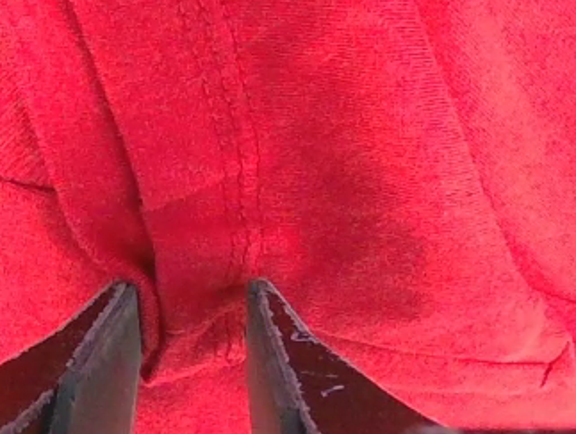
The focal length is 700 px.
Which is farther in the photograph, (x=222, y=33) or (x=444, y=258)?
(x=444, y=258)

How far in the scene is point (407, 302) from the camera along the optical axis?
0.161 meters

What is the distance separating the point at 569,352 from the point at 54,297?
0.130 metres

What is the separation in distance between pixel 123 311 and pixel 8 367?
0.029 metres

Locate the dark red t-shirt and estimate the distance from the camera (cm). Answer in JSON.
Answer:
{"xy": [241, 45], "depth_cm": 13.5}

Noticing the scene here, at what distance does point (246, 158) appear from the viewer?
0.144 metres

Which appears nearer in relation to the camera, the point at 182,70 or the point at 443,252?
the point at 182,70

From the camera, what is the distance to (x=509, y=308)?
0.555 ft

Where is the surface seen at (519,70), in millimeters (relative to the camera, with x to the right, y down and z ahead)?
(49, -31, 153)

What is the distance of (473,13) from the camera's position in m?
0.143

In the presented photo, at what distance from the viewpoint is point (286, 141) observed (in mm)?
145

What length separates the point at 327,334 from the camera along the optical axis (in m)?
0.167

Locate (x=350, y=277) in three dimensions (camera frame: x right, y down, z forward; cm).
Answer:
(1.4, 1.4, 16.0)

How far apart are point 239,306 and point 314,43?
0.060 m

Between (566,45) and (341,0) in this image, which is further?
(566,45)

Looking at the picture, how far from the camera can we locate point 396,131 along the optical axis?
14.6 cm

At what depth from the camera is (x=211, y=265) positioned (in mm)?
150
